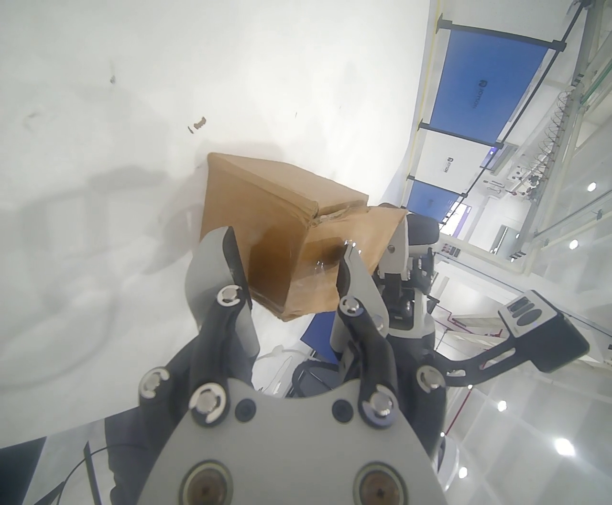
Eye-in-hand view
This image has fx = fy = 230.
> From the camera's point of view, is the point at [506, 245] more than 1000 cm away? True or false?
false
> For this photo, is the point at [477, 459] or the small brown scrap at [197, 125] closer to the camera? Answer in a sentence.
Of the point at [477, 459] and the small brown scrap at [197, 125], the camera is closer to the small brown scrap at [197, 125].
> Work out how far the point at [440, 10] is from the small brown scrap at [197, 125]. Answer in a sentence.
The estimated distance from the small brown scrap at [197, 125] to the point at [440, 10] is 346.2 cm.
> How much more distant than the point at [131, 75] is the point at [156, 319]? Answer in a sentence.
The additional distance from the camera to the point at [156, 319], beyond the point at [131, 75], is 7.3 cm.
